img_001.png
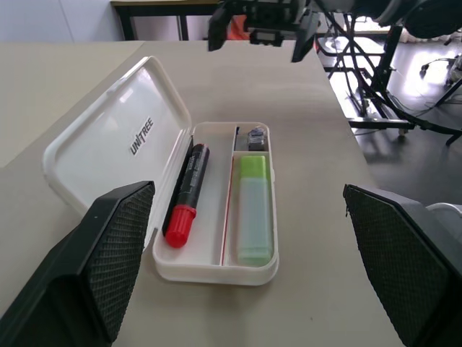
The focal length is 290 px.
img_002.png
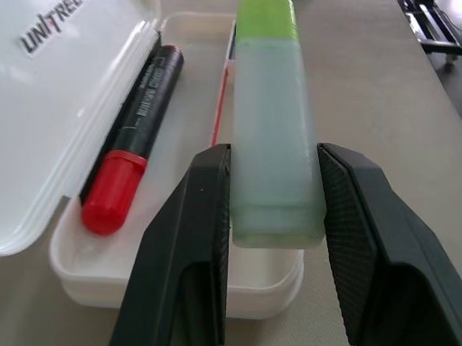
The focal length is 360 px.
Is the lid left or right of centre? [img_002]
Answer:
left
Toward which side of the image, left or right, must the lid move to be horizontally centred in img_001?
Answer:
right
